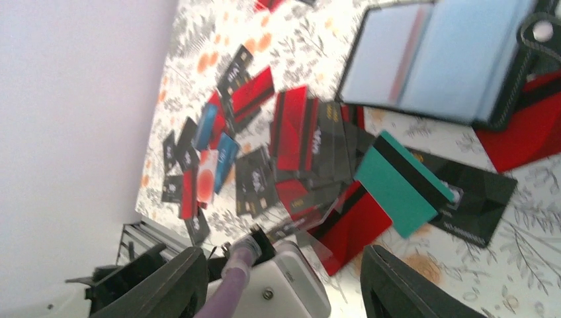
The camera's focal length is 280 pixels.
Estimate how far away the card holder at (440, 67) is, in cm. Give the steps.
Physical size ≈ 15.5 cm
Opposite edges: (356, 35), (531, 66)
Apparent size = sqrt((531 - 356)^2 + (66 - 35)^2) = 178 px
Distance = focal length * physical size / apparent size = 280 * 15.5 / 178 = 24.4 cm
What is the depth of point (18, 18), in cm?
54.3
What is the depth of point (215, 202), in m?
0.440
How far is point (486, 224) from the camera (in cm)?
19.8
